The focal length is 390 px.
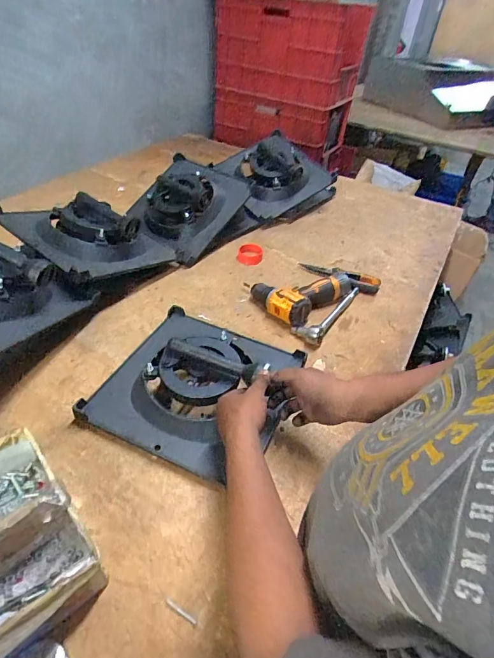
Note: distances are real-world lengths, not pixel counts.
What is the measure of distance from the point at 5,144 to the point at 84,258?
0.752 m

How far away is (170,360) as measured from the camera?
0.631 meters

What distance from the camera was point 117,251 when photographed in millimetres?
838

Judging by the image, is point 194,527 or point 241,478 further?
point 194,527

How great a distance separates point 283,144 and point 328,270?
52.5 centimetres

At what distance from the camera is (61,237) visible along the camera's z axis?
79.2 cm

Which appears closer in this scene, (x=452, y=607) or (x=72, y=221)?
(x=452, y=607)

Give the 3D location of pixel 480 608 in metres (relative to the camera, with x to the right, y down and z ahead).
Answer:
(0.094, 0.112, 0.155)

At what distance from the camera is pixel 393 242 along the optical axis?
3.801ft

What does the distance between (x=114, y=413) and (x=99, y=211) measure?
0.461 m

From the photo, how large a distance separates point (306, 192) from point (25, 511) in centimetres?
110.9

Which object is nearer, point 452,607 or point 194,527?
point 452,607

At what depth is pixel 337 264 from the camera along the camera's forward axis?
1.041 metres

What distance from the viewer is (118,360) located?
2.400 ft

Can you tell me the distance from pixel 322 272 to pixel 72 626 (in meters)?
0.846

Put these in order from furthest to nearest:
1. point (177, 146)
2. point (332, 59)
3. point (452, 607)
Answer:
point (177, 146), point (332, 59), point (452, 607)

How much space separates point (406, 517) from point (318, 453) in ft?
1.367

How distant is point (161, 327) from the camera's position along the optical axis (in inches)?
29.99

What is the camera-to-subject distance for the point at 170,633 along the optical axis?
1.410 ft

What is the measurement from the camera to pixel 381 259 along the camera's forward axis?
1.085 meters

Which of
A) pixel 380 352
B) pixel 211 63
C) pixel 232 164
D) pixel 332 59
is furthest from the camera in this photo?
pixel 211 63

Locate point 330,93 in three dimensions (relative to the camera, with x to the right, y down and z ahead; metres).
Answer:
(0.342, -0.968, 1.589)

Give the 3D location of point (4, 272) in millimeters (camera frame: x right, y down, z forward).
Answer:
(-379, -89, 605)
